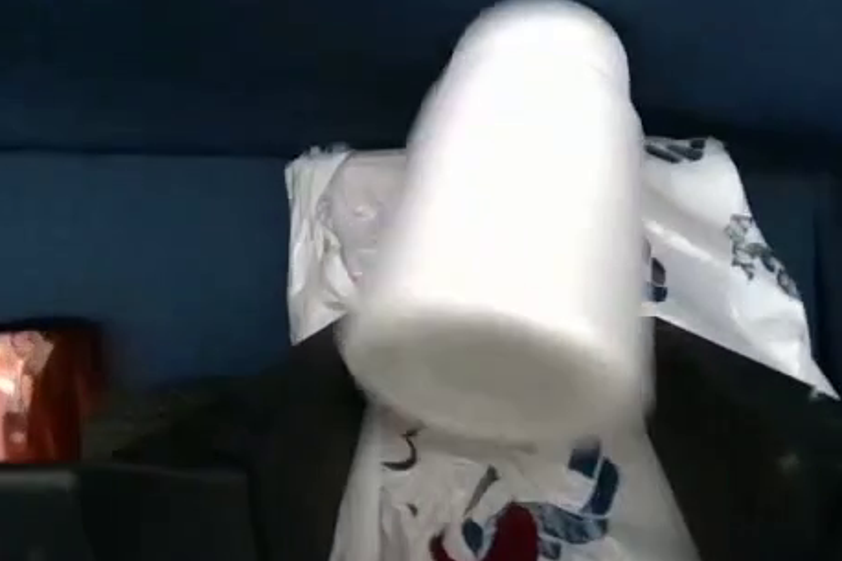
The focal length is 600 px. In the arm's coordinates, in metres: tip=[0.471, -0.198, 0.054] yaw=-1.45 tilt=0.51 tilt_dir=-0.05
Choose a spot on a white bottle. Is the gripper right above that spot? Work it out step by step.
White bottle: pixel (495, 337)
Going straight down, the gripper lands at: (495, 338)
Gap right in the picture ≈ -0.007 m
Gap up in the picture ≈ 0.001 m
Picture right, in the arm's axes = (cos(yaw), sin(yaw)) = (cos(-1.45), sin(-1.45)) = (0.121, -0.993)
Picture up, in the arm's axes = (-sin(yaw), cos(yaw)) = (0.993, 0.121)
Move = gap right * picture right + gap up * picture up = -0.007 * (0.121, -0.993) + 0.001 * (0.993, 0.121) = (0.000, 0.007) m
Target = tip + move = (0.471, -0.198) + (0.000, 0.007) = (0.471, -0.191) m
Distance to move = sqrt(0.000^2 + 0.007^2) = 0.007 m
Lined up (within 0.02 m)? 0.007 < 0.02, so yes
